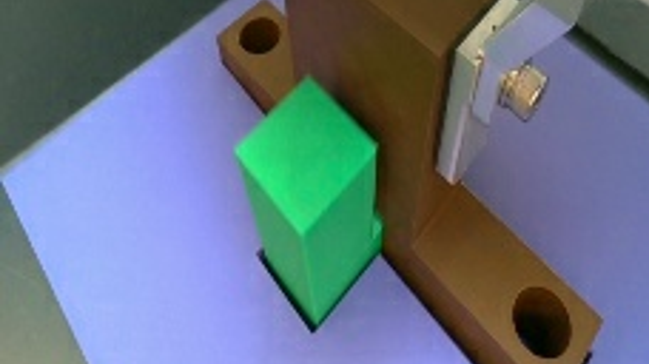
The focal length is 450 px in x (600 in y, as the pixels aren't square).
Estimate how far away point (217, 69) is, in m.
0.21
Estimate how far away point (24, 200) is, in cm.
18.2
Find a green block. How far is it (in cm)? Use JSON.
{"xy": [308, 172], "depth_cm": 12.6}
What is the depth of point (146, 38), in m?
0.28
